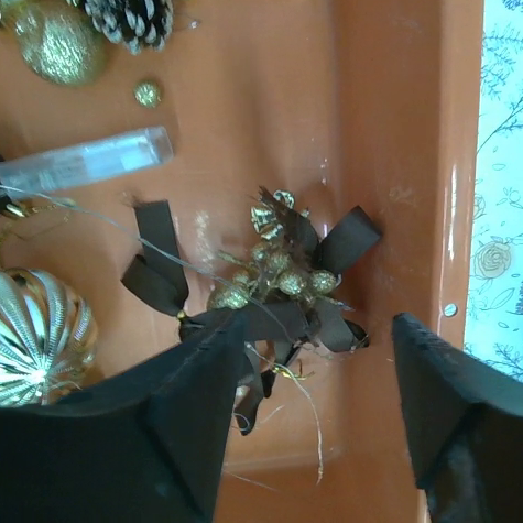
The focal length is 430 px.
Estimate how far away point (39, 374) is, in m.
0.20
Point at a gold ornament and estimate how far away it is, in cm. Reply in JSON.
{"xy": [62, 48], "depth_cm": 19.7}
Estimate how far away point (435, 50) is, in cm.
15.1
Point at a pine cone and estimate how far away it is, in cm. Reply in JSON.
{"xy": [138, 21], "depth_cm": 19.2}
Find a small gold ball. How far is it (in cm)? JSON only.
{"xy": [148, 93], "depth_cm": 22.5}
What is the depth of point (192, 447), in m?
0.09
